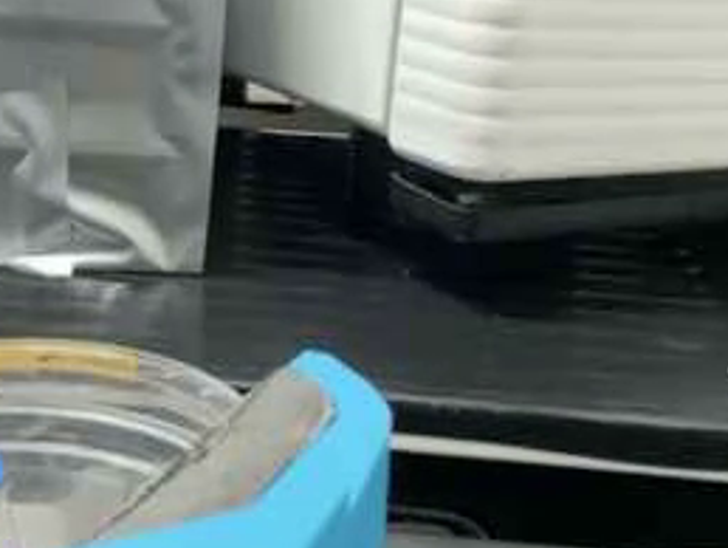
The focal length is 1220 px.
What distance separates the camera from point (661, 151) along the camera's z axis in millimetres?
335

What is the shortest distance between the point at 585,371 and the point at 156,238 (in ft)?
0.41

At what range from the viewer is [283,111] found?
52.7 cm

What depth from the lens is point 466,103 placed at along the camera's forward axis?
1.015ft

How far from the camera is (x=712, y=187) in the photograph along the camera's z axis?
1.174 ft

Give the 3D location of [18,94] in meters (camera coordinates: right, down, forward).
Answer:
(-0.094, -0.049, 0.331)

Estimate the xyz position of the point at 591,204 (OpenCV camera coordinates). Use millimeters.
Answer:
(62, -19, 338)

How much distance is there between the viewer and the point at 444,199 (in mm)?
331

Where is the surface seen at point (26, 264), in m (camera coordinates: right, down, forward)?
(-0.096, -0.003, 0.347)

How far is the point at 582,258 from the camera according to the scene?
14.94 inches

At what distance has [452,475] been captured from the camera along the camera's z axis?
281 mm

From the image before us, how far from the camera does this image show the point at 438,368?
0.985 feet

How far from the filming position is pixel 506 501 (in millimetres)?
281
